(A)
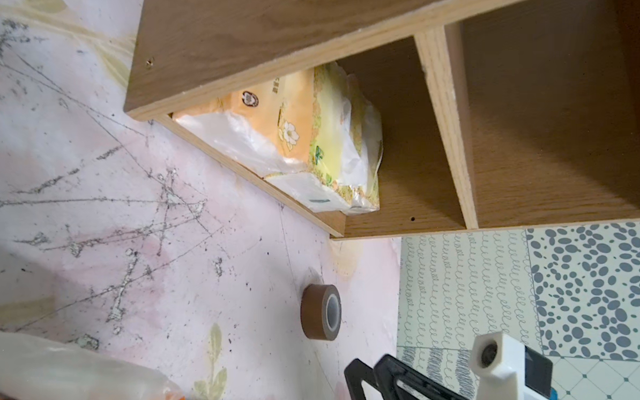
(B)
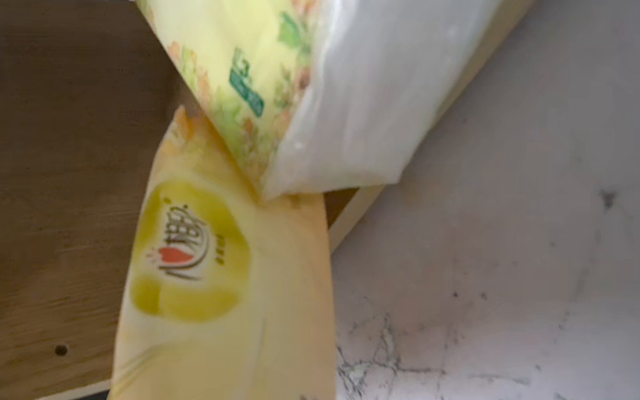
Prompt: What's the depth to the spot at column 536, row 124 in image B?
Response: 13 centimetres

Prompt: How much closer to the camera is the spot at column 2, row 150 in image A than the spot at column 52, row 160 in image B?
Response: 7 centimetres

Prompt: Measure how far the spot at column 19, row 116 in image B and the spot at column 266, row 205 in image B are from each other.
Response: 20 centimetres

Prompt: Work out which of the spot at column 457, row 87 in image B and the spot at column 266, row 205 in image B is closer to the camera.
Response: the spot at column 266, row 205 in image B

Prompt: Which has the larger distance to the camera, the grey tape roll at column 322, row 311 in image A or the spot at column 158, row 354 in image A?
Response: the grey tape roll at column 322, row 311 in image A

